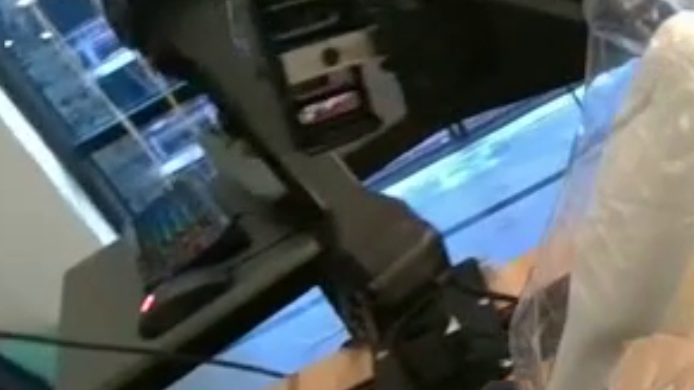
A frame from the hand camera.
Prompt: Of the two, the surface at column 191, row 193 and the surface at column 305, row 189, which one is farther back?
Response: It's the surface at column 191, row 193.

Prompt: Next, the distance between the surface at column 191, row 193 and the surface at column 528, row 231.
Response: It's about 165.1cm.

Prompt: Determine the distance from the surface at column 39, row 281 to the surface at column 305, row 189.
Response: I'd say 351.2cm.

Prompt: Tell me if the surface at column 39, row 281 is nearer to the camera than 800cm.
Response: Yes.

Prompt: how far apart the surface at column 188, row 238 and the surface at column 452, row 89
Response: 88.6cm

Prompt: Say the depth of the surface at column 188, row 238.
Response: It's about 109.1cm away.

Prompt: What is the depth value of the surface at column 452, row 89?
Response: It's about 24.4cm away.

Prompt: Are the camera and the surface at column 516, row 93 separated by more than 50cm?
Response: No.

